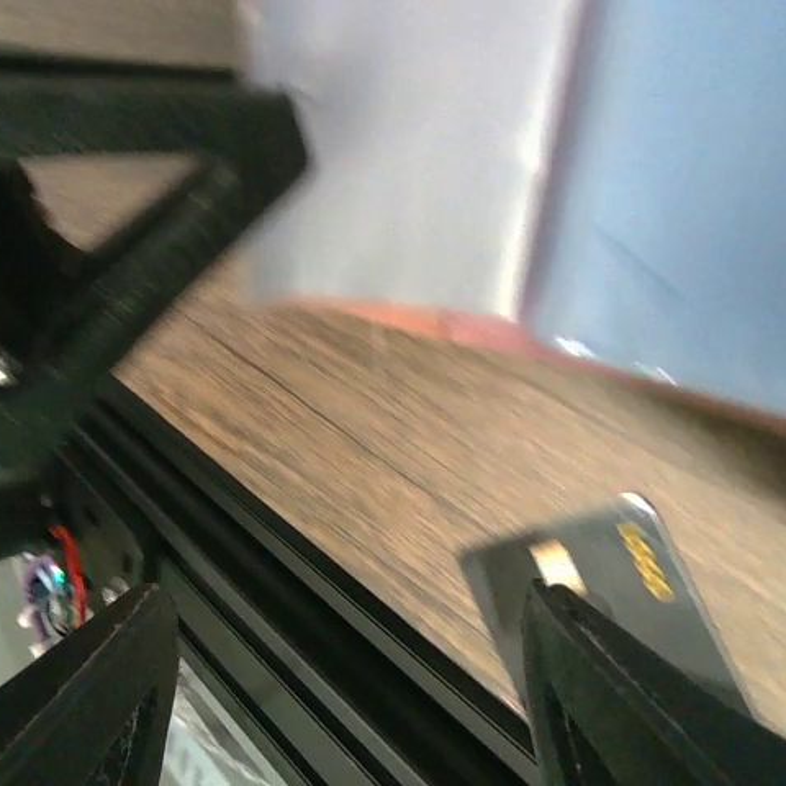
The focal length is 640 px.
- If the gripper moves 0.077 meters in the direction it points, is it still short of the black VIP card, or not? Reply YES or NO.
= NO.
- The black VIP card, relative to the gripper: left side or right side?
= right
